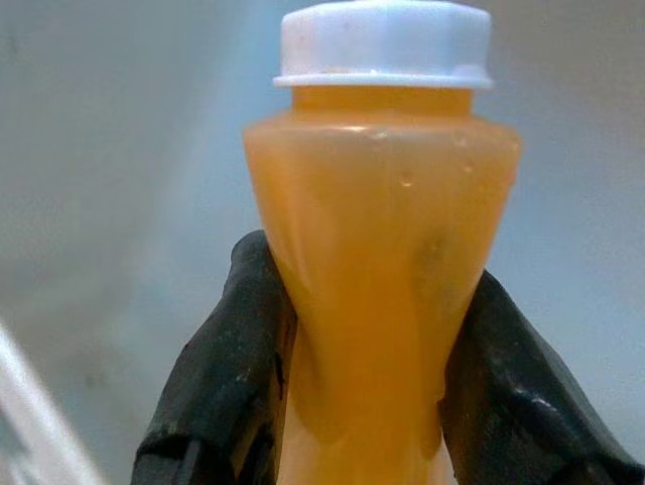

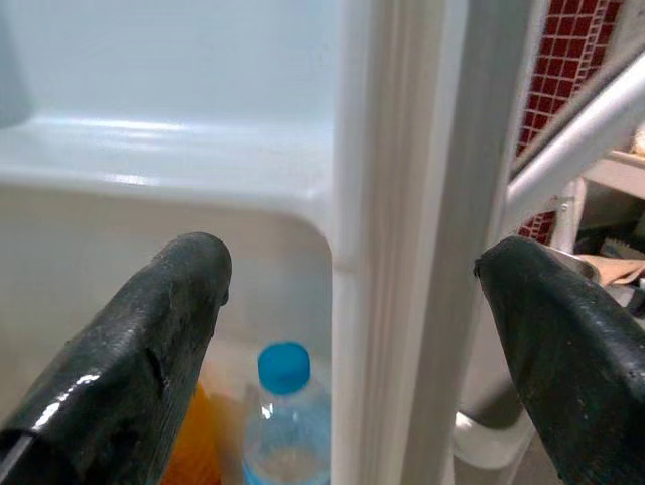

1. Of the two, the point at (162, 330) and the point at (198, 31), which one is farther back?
The point at (198, 31), I'd say.
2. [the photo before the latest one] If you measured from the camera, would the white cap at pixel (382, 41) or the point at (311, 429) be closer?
The white cap at pixel (382, 41) is the nearer one.
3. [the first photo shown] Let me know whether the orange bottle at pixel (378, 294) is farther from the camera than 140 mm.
No
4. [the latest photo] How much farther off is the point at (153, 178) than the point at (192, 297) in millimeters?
Roughly 94 mm farther from the camera.
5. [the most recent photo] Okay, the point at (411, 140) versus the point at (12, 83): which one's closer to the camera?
the point at (411, 140)
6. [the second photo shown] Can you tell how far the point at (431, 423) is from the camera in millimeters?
Maybe 196 mm.
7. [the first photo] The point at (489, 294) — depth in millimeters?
I'd estimate 66 mm.
